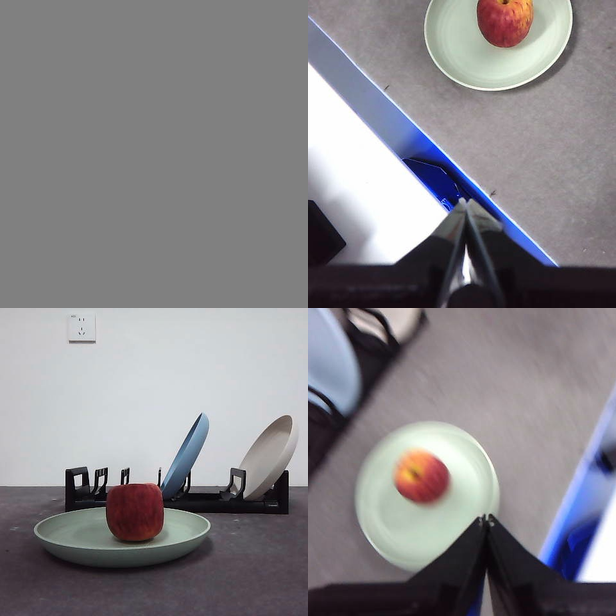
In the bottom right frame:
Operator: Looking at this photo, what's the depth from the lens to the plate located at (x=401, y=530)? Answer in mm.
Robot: 435
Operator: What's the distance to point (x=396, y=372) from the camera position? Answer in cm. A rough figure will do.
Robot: 54
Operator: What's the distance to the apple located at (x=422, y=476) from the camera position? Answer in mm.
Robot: 391
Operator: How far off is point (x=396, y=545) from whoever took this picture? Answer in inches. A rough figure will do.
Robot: 17
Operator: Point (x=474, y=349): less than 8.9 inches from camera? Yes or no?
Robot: no
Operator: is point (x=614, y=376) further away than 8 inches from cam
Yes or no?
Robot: yes
